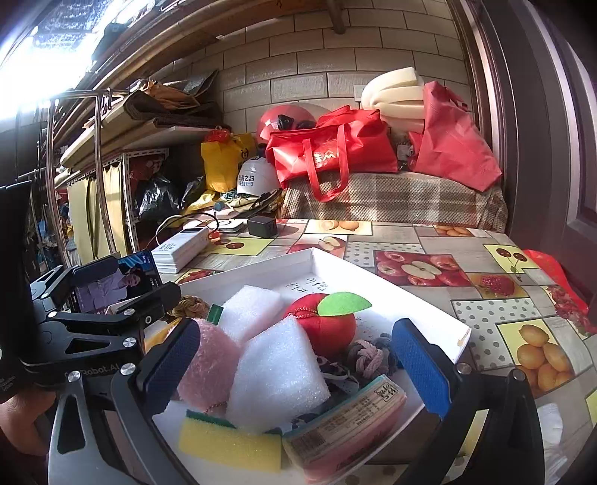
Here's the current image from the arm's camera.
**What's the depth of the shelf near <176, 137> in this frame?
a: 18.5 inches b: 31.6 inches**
b

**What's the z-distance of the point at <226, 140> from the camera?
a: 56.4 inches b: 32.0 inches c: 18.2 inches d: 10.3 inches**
b

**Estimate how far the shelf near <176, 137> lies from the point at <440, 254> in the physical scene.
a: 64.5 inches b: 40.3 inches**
b

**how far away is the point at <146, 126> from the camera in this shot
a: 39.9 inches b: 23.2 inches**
b

